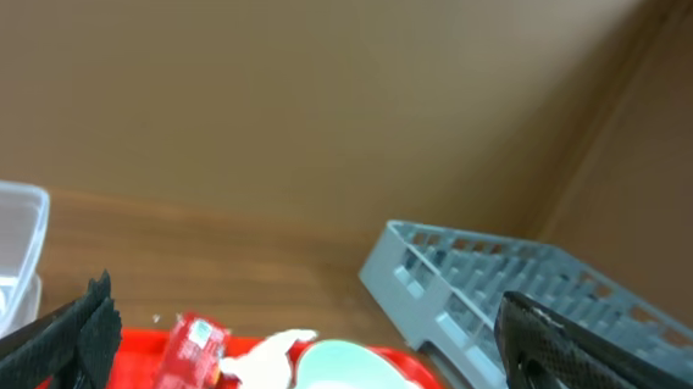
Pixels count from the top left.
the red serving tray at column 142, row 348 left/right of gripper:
left
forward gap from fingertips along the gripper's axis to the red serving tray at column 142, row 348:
0.182 metres
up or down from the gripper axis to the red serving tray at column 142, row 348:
down
